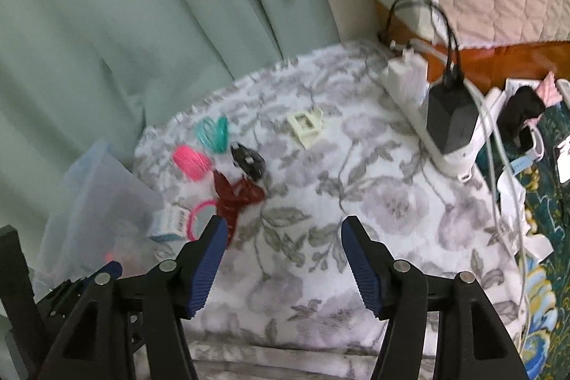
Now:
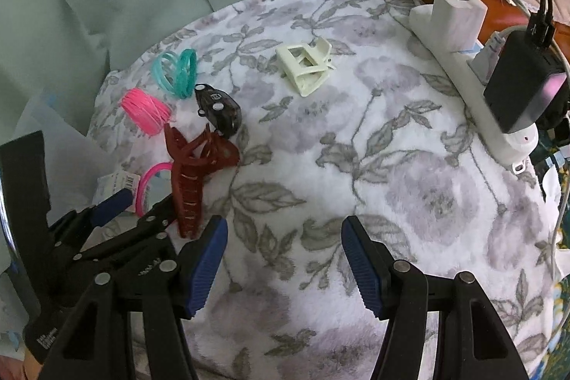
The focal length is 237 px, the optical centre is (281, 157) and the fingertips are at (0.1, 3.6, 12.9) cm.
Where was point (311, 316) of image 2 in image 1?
[317, 290]
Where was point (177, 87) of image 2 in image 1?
[216, 145]
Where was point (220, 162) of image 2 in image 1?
[253, 196]
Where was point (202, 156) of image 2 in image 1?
[239, 194]
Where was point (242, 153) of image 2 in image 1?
[267, 190]
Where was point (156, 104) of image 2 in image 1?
[201, 158]
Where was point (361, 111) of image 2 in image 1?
[345, 155]
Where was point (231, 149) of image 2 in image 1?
[258, 191]
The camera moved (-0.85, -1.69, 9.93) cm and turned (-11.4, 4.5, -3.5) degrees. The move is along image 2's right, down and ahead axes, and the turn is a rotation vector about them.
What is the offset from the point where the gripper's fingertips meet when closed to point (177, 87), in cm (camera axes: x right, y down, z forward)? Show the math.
In image 1: (216, 145)
Lens distortion: too large to triangulate
Estimated depth ~ 24.3 cm
Right of the camera ~ -11.9 cm
Down from the camera ~ -7.9 cm
Offset = (right, down, depth) - fingertips = (-11.9, -7.9, 24.3) - (0.1, 3.6, 12.9) = (-12.0, -11.5, 11.4) cm
Is that point where the fingertips would close? no
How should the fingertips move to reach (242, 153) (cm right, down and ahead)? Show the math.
In image 1: (267, 190)
Lens distortion: small
Without the rotation = (267, 190) rotated by (11.4, -4.5, 3.5) degrees = (248, 141)
Disparity in y = 141 - 153 = -12 px
Pixels from centre = 141 - 157 = -16 px
Depth = (focal length * move down - pixels from centre * move ahead) / disparity = (237 * (-1.69) - (-16) * 9.93) / (-12) = (-400.53 - (-158.88)) / (-12) = -241.65 / (-12) = 20.1 cm
Right of the camera = (x - centre x) * depth / focal length = (242 - 281) * 20.1 / 237 = -3.3 cm
Down from the camera = (y - centre y) * depth / focal length = (153 - 157) * 20.1 / 237 = -0.3 cm
Offset = (right, down, depth) - fingertips = (-3.3, -0.3, 20.1) - (0.1, 3.6, 12.9) = (-3.4, -3.9, 7.2) cm
Is that point where the fingertips would close? no
